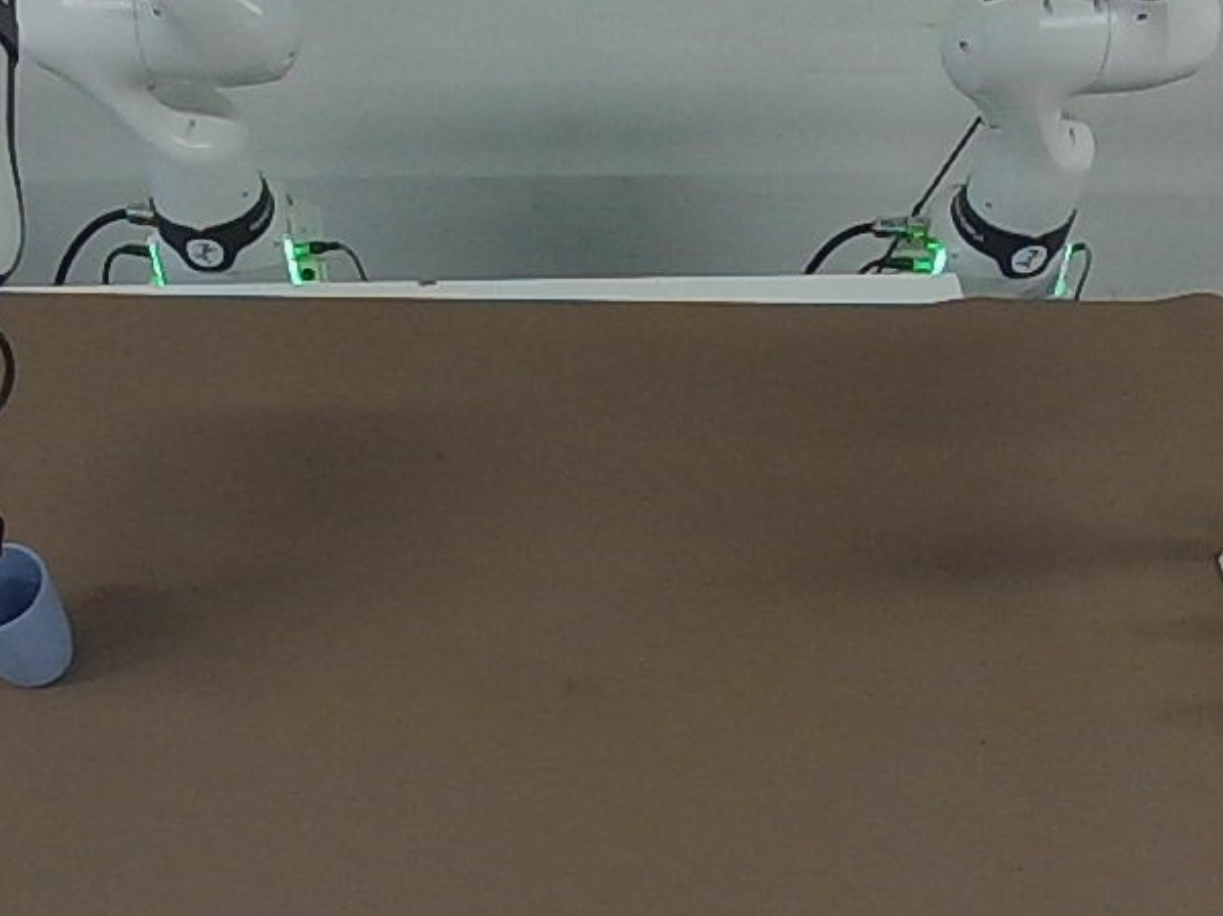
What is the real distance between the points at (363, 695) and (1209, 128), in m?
1.565
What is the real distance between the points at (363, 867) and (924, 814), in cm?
41.3
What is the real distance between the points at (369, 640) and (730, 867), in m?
0.336
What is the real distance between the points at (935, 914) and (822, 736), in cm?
15.2
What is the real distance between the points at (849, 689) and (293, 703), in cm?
43.6
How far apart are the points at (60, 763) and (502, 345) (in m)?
0.540
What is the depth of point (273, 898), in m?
0.891
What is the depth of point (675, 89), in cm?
177.2
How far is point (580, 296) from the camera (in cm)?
125.1
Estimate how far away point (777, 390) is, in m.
1.181
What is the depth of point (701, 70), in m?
1.746
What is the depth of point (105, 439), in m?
1.131
